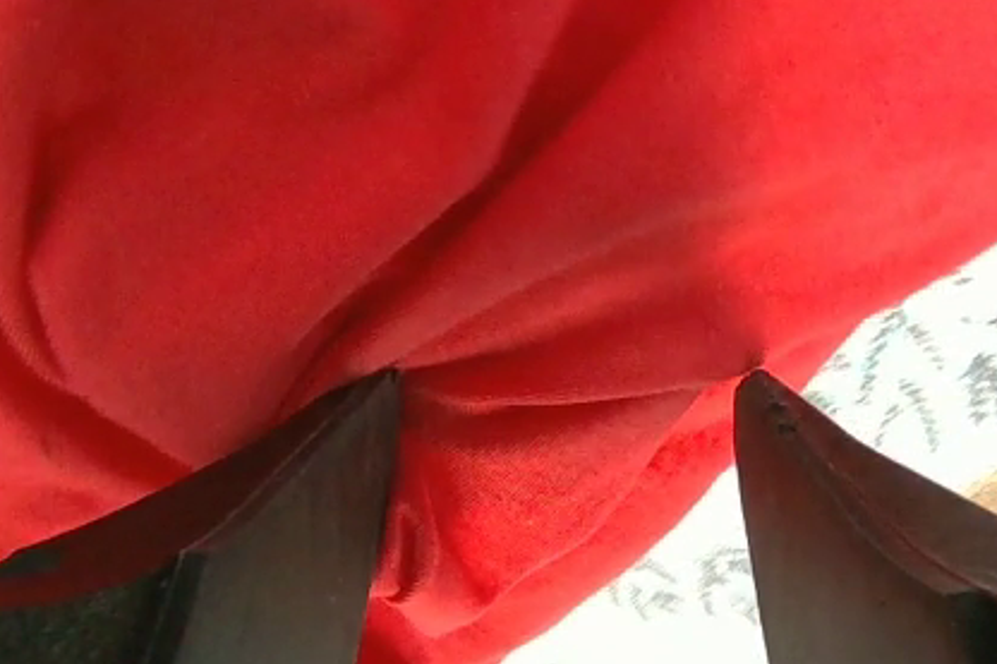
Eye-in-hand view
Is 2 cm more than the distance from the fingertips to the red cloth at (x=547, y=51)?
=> no
